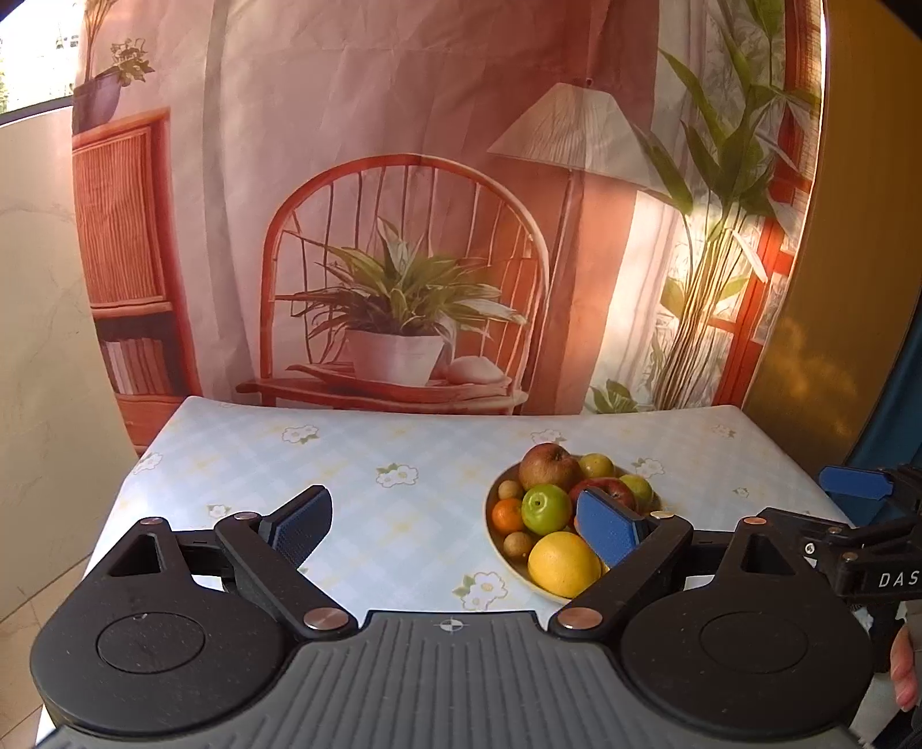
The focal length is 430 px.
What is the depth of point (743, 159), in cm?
50.0
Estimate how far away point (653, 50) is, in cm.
40.6
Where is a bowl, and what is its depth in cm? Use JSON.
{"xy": [520, 568], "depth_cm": 34.8}
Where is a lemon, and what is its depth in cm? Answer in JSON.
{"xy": [565, 565], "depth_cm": 31.1}
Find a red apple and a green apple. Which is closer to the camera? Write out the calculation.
Red apple: at (545, 464), depth ≈ 40.5 cm
Green apple: at (545, 505), depth ≈ 34.8 cm
Compare the depths: 34.8 < 40.5
Closer: green apple
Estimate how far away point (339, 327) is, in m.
0.598
